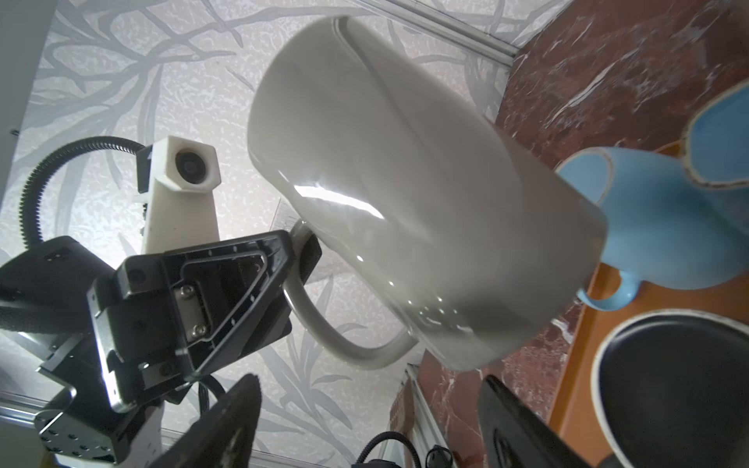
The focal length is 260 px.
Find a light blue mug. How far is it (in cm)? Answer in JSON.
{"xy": [672, 244], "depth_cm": 16.7}
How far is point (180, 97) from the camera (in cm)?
56.7
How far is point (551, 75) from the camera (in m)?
0.431
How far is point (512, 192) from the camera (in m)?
0.081
